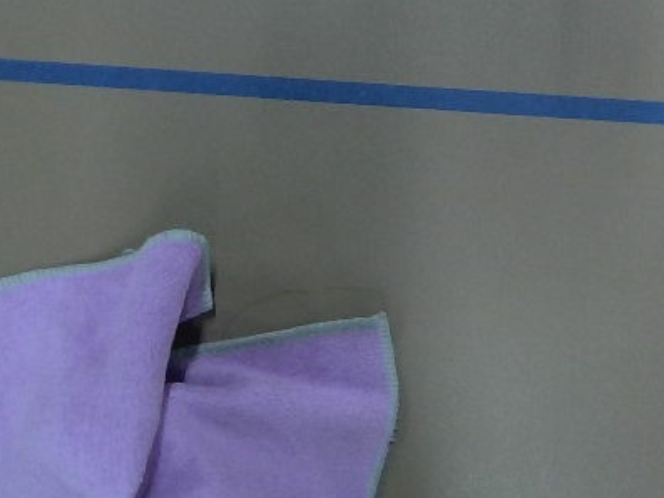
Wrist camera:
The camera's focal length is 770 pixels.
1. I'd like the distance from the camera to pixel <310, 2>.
34.4 cm.
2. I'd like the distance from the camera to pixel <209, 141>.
35.5 cm.
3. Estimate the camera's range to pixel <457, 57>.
33.6 cm.
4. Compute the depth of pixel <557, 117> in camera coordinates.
33.1 cm.
